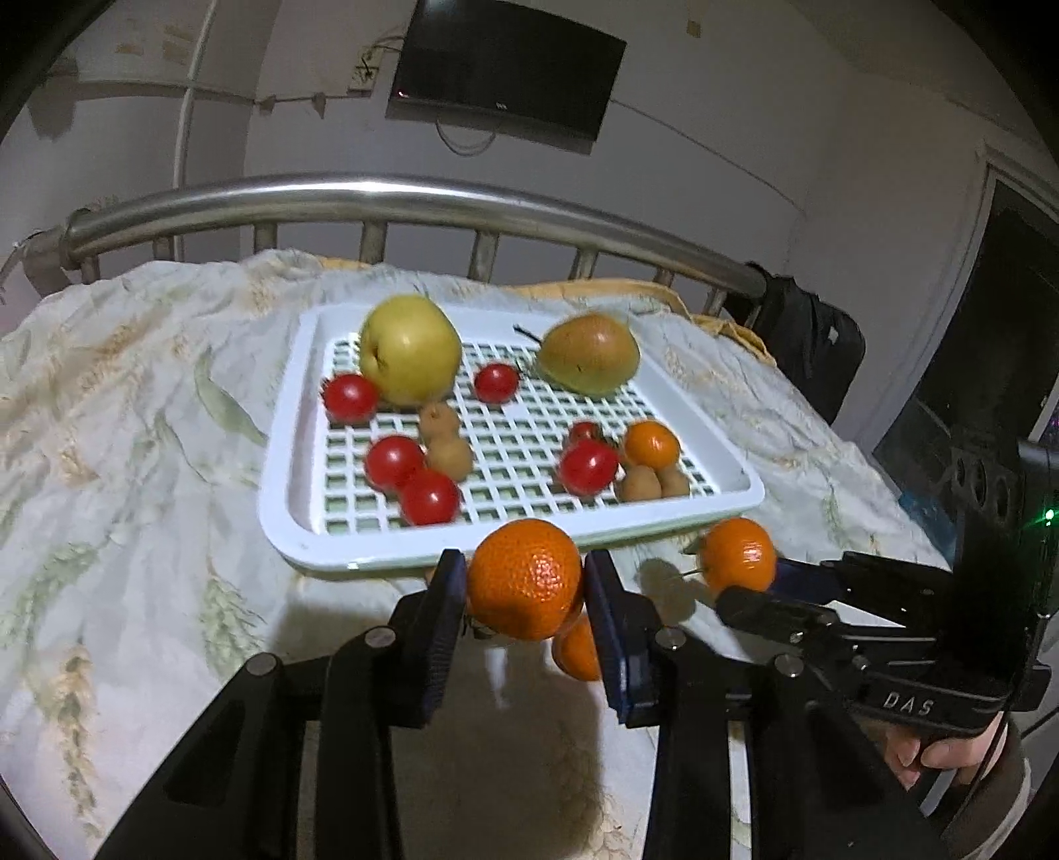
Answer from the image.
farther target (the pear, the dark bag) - the dark bag
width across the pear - 0.081 m
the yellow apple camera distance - 0.222 m
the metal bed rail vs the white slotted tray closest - the white slotted tray
